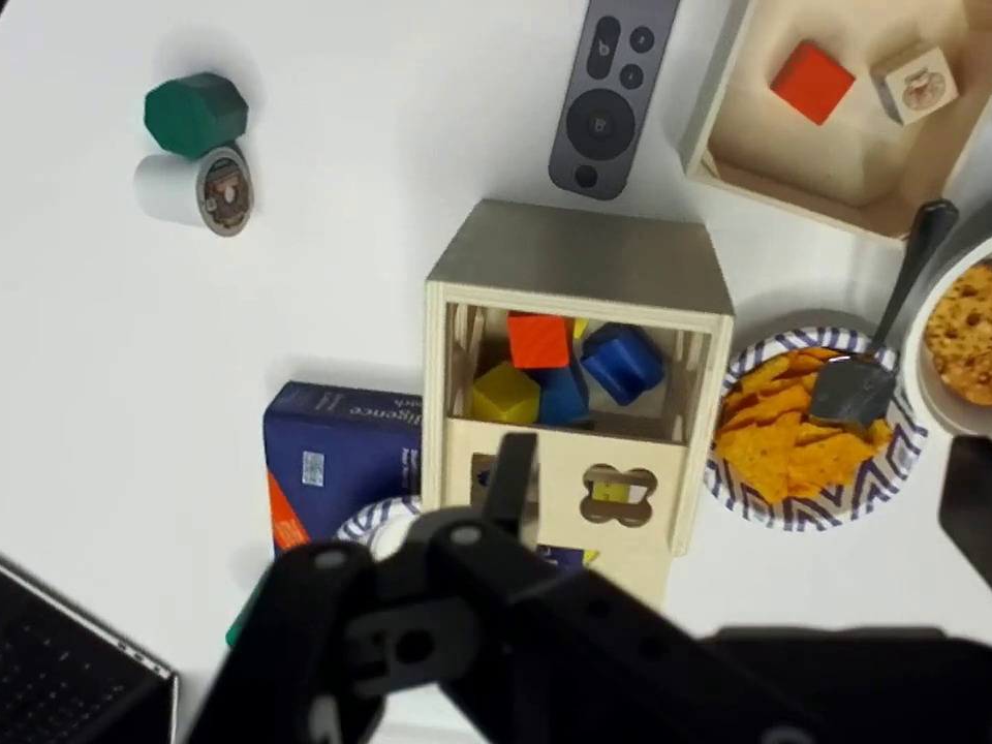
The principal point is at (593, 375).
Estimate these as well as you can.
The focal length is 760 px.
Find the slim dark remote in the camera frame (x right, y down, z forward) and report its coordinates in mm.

(16, -182, 408)

